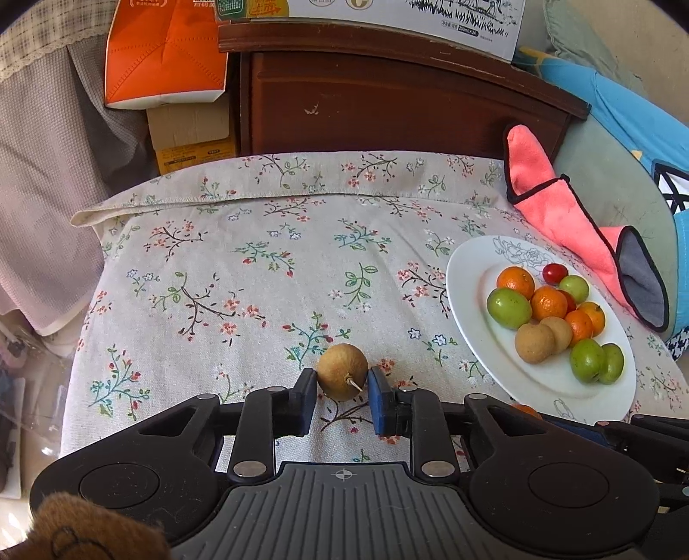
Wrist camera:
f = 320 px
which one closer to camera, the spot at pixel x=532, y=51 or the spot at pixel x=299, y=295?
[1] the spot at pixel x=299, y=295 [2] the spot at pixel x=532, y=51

[1] the spot at pixel x=299, y=295

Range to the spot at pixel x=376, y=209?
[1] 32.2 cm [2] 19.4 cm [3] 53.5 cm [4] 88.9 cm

[1] 32.2 cm

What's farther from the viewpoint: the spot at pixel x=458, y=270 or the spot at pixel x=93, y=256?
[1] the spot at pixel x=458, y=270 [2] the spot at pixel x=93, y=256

[2] the spot at pixel x=93, y=256

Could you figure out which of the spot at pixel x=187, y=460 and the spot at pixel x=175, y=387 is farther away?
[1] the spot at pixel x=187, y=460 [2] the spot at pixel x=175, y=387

[2] the spot at pixel x=175, y=387

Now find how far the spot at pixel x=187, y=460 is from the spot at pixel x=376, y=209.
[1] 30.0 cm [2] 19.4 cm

[1] 30.0 cm

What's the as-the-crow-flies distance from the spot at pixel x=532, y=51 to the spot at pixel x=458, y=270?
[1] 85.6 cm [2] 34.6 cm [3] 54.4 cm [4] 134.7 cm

[3] 54.4 cm

